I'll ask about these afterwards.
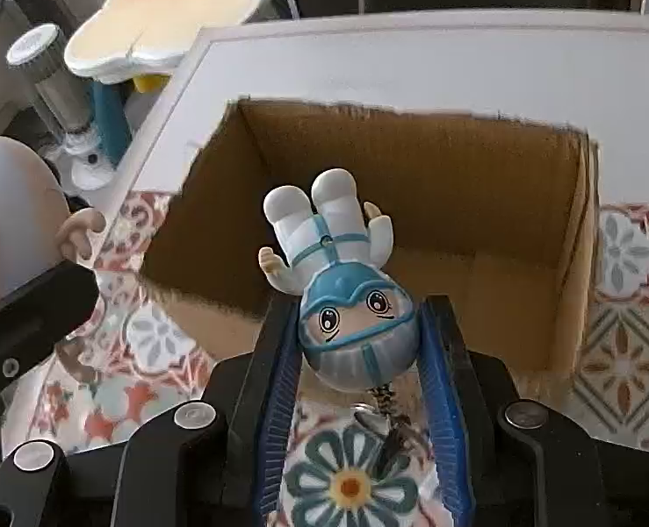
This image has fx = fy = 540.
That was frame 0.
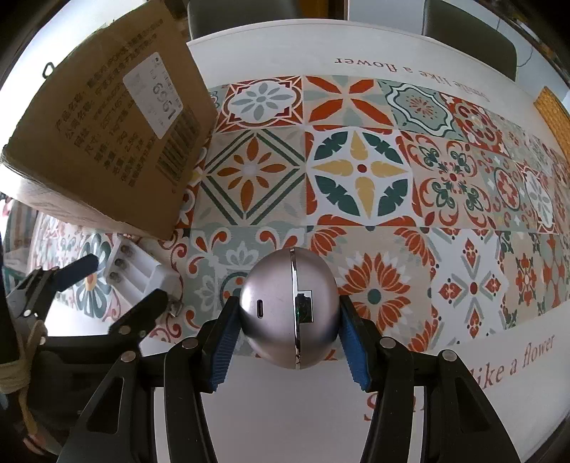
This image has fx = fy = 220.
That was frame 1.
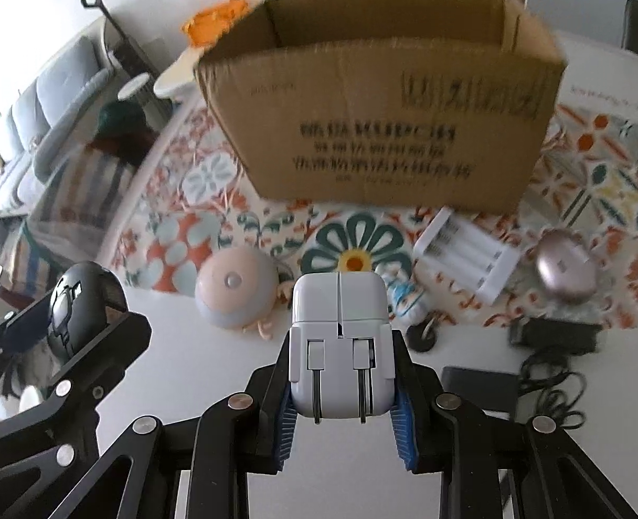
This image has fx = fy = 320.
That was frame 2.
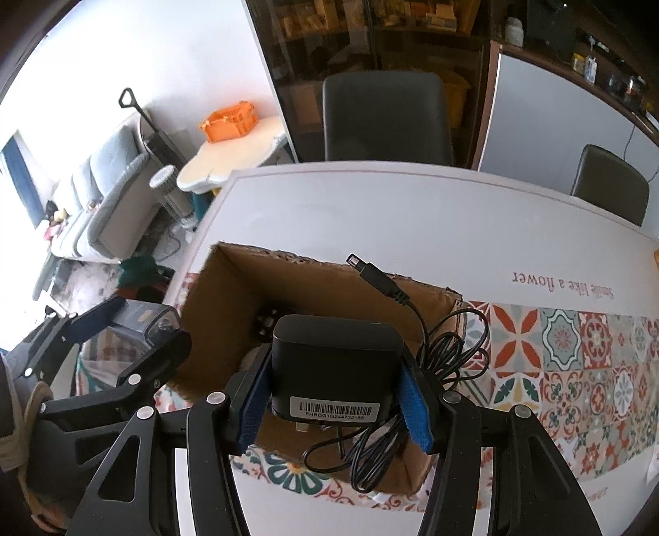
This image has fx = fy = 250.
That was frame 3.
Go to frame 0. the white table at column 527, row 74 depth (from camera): 51.5 centimeters
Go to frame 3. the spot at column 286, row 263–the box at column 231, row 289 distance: 9.3 centimeters
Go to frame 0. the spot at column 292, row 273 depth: 12.7 centimeters
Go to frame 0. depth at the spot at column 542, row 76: 50.8 centimeters
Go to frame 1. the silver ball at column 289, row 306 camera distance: 9.7 centimeters
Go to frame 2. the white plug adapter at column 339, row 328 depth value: 8.3 centimeters
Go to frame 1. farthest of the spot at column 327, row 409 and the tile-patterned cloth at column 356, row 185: the tile-patterned cloth at column 356, row 185
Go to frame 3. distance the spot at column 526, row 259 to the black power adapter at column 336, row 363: 39.9 centimeters
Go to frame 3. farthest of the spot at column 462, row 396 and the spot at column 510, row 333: the spot at column 510, row 333
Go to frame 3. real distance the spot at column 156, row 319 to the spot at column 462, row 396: 16.3 centimeters
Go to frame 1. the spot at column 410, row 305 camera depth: 13.0 centimeters
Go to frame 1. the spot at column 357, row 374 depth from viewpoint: 7.5 centimeters
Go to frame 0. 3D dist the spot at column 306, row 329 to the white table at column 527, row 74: 50.3 centimeters
